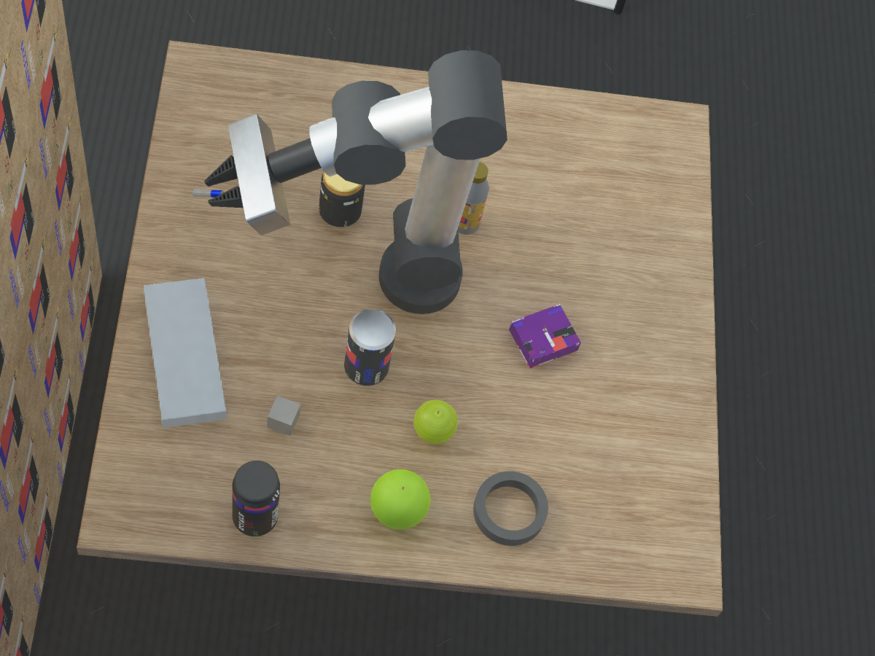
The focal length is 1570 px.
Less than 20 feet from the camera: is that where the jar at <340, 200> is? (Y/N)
Y

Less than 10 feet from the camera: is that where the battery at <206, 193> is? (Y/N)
Y

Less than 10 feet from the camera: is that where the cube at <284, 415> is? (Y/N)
Y

